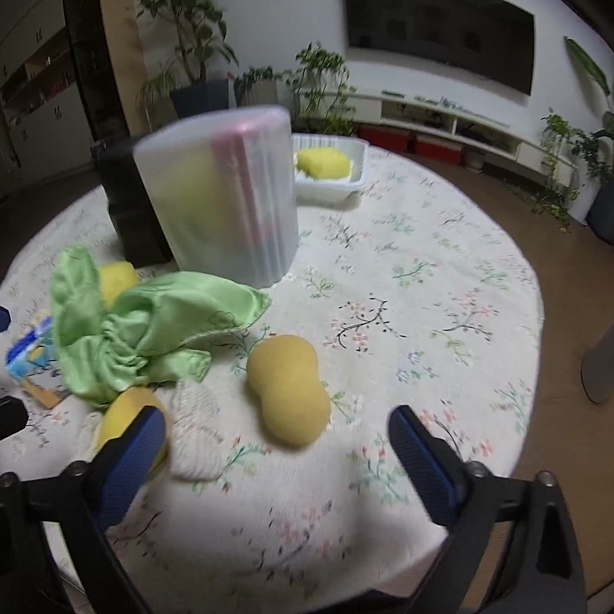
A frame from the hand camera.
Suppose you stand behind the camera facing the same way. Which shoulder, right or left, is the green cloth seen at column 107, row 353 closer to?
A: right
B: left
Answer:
B
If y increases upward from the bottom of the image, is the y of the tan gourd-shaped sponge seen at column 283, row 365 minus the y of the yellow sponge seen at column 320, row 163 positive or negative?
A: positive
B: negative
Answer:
B
